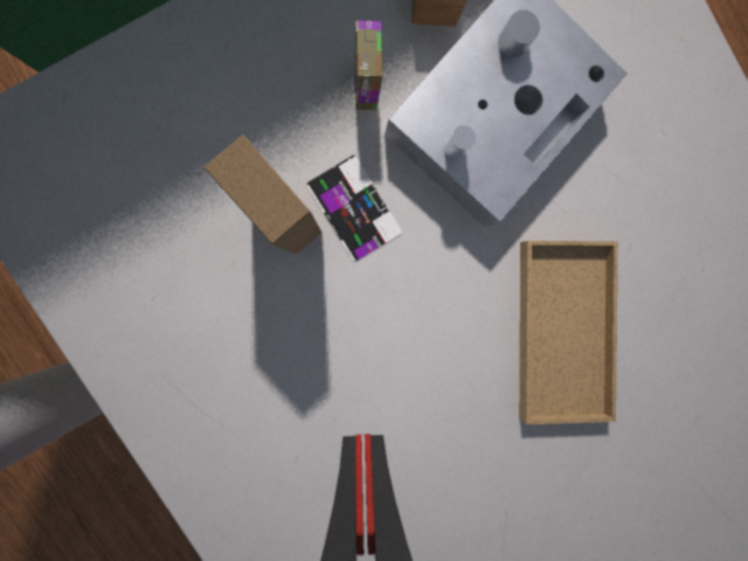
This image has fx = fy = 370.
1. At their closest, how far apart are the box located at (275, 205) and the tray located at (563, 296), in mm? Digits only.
191
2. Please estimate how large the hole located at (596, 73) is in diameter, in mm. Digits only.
15
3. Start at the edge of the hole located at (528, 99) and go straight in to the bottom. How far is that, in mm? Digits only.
29
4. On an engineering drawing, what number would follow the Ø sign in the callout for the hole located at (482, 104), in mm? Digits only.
9
